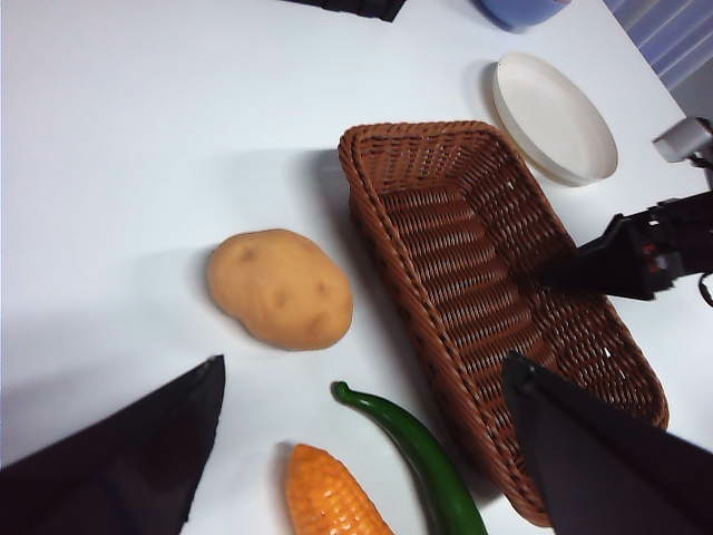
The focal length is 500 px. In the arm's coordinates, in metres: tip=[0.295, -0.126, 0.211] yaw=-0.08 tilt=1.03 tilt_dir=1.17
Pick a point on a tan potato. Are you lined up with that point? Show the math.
Tan potato: at (273, 279)
Where the gripper would land if it went straight down: (204, 495)
Gap right in the picture ≈ 0.008 m
Gap up in the picture ≈ 0.107 m
Picture right, in the arm's axes = (cos(yaw), sin(yaw)) = (cos(-0.08), sin(-0.08)) = (0.997, -0.080)
Picture up, in the arm's axes = (-sin(yaw), cos(yaw)) = (0.080, 0.997)
Move = gap right * picture right + gap up * picture up = 0.008 * (0.997, -0.080) + 0.107 * (0.080, 0.997) = (0.017, 0.106) m
New position = tip + move = (0.295, -0.126) + (0.017, 0.106) = (0.312, -0.020) m
Distance to move = sqrt(0.017^2 + 0.106^2) = 0.107 m
Lined up (within 0.02 m)? 0.107 >= 0.02, so no
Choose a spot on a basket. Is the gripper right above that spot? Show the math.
Basket: at (461, 229)
Where the gripper would land if it went straight down: (204, 495)
Gap right in the picture ≈ 0.183 m
Gap up in the picture ≈ 0.229 m
Picture right, in the arm's axes = (cos(yaw), sin(yaw)) = (cos(-0.08), sin(-0.08)) = (0.997, -0.080)
Picture up, in the arm's axes = (-sin(yaw), cos(yaw)) = (0.080, 0.997)
Move = gap right * picture right + gap up * picture up = 0.183 * (0.997, -0.080) + 0.229 * (0.080, 0.997) = (0.201, 0.214) m
New position = tip + move = (0.295, -0.126) + (0.201, 0.214) = (0.496, 0.088) m
Distance to move = sqrt(0.201^2 + 0.214^2) = 0.294 m
Lined up (within 0.02 m)? 0.294 >= 0.02, so no
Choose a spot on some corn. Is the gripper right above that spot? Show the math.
Corn: at (328, 502)
Where the gripper would land if it went straight down: (204, 495)
Gap right in the picture ≈ 0.056 m
Gap up in the picture ≈ -0.005 m
Picture right, in the arm's axes = (cos(yaw), sin(yaw)) = (cos(-0.08), sin(-0.08)) = (0.997, -0.080)
Picture up, in the arm's axes = (-sin(yaw), cos(yaw)) = (0.080, 0.997)
Move = gap right * picture right + gap up * picture up = 0.056 * (0.997, -0.080) + (-0.005) * (0.080, 0.997) = (0.055, -0.009) m
New position = tip + move = (0.295, -0.126) + (0.055, -0.009) = (0.350, -0.135) m
Distance to move = sqrt(0.055^2 + (-0.009)^2) = 0.056 m
Lined up (within 0.02 m)? 0.056 >= 0.02, so no
